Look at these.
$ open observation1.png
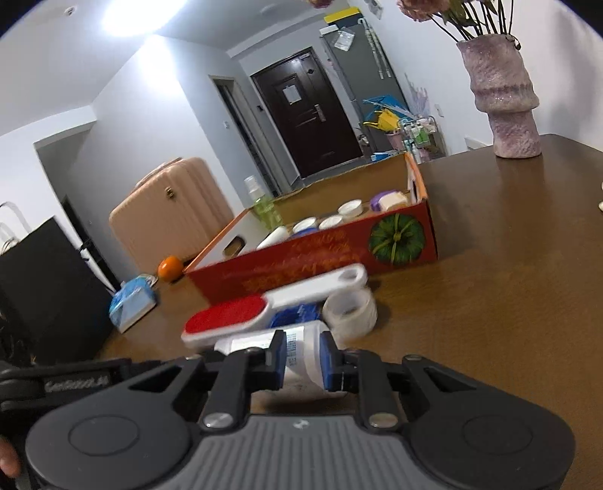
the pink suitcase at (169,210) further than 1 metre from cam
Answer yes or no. no
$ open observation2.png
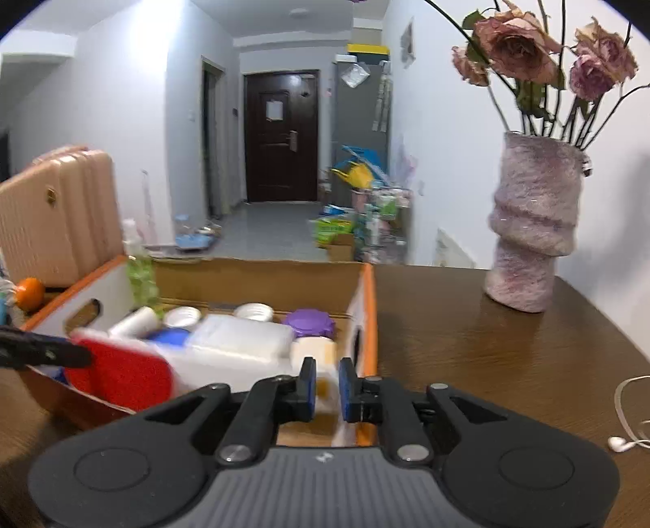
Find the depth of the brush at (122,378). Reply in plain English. Maybe 0.18 metres.
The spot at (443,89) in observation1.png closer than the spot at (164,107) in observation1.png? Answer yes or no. yes
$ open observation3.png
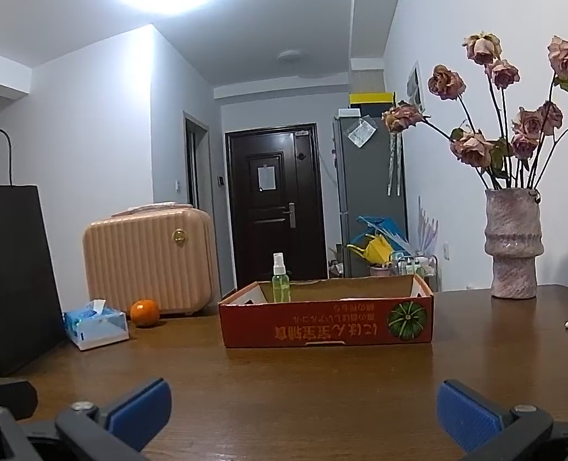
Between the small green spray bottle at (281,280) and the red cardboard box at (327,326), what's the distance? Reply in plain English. Estimated: 0.21 metres.
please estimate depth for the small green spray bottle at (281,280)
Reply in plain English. 0.79 metres.
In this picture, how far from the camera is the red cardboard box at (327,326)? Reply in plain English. Around 0.59 metres.
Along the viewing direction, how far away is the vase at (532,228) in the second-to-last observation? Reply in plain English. Close to 0.31 metres.
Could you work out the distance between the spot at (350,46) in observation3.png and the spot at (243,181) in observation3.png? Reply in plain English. Approximately 2.32 metres.
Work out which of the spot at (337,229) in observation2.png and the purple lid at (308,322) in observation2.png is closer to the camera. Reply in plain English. The purple lid at (308,322) in observation2.png, I think.
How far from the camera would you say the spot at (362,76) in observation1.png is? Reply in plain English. I'd say 2.35 metres.
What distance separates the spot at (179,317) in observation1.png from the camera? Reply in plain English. I'd estimate 0.44 metres.
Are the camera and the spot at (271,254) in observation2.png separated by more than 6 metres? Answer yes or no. no
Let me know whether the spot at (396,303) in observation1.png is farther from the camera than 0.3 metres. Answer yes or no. no
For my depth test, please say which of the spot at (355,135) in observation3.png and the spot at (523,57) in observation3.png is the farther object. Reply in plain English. It's the spot at (355,135) in observation3.png.
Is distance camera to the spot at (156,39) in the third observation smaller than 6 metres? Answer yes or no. yes
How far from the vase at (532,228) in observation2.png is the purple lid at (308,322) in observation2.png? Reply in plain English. approx 0.30 metres
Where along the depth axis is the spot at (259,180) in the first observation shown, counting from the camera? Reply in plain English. About 3.49 metres from the camera.
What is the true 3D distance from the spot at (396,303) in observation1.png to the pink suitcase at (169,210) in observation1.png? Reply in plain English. 0.56 metres
